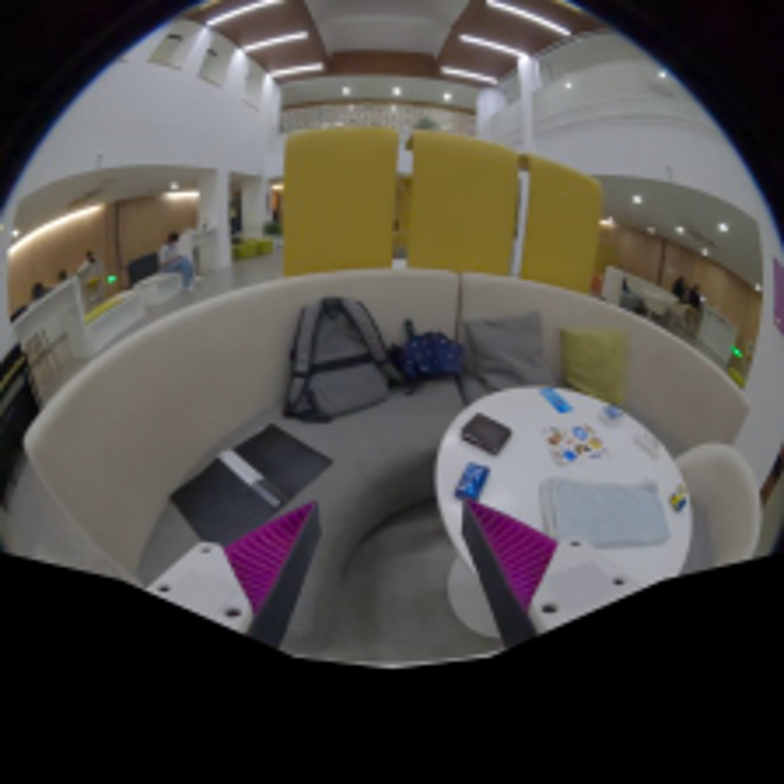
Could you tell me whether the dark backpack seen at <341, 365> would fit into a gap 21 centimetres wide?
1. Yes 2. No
2
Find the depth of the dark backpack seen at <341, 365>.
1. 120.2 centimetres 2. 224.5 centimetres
1
